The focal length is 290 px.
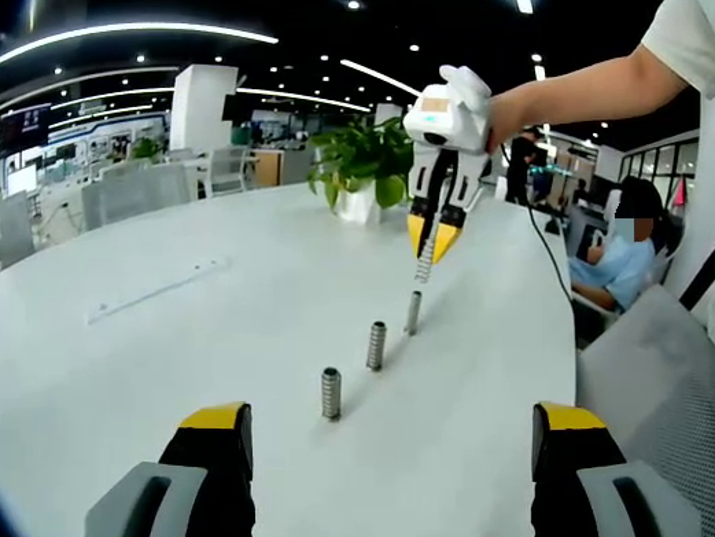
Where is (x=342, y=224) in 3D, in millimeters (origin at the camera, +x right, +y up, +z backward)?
(-41, 117, -771)

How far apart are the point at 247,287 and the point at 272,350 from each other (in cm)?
15.4

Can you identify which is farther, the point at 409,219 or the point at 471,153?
the point at 409,219

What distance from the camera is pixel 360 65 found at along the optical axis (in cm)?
466.0

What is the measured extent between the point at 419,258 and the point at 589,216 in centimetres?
275.4

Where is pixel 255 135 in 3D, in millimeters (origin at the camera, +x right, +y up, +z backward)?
(-2282, 2922, -5666)

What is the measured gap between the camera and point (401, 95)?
5547mm

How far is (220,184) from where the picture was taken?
108.51 inches

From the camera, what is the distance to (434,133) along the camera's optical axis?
0.236 m

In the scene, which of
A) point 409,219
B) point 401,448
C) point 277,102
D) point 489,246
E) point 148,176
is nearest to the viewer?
point 401,448

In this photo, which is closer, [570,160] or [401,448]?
[401,448]

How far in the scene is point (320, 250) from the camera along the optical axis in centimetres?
58.6

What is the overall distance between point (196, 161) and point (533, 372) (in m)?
3.441

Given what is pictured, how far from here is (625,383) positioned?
0.200 m

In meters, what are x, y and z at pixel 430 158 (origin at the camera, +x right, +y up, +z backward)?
(0.076, 0.120, -0.293)

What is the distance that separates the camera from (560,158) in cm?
442.2

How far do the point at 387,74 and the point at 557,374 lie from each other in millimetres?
6196

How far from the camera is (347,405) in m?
0.248

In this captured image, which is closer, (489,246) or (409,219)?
(409,219)

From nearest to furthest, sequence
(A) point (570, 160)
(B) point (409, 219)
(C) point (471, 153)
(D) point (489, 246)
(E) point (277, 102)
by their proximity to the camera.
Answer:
(C) point (471, 153)
(B) point (409, 219)
(D) point (489, 246)
(A) point (570, 160)
(E) point (277, 102)

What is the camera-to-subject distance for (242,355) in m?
0.295

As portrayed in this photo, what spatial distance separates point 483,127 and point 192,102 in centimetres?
586.6

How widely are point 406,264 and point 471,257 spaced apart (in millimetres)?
183
